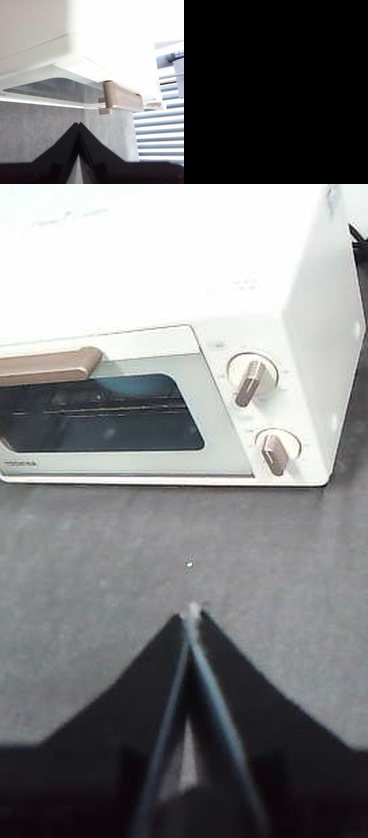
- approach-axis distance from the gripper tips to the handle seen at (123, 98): 7.2 cm
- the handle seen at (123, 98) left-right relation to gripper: right
